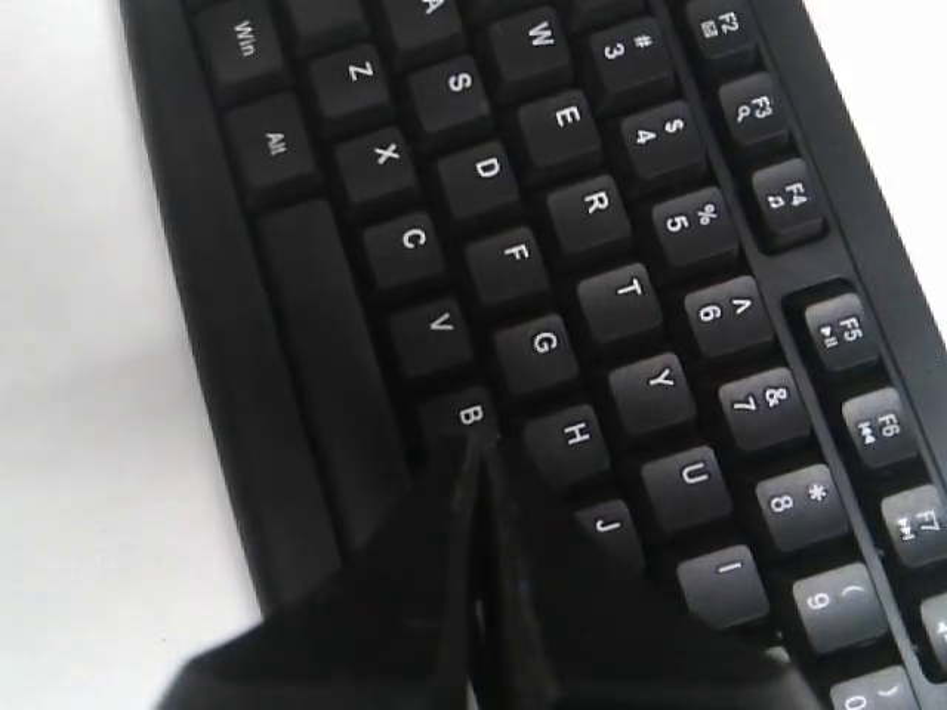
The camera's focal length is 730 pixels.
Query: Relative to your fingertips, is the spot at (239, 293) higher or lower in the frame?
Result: higher
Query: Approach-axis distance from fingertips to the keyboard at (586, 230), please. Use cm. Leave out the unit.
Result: 4.4
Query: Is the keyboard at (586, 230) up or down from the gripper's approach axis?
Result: up
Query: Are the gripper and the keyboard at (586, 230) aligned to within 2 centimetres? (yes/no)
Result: no
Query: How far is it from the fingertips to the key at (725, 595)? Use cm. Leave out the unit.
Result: 5.1
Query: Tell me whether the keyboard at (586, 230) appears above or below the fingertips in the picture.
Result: above
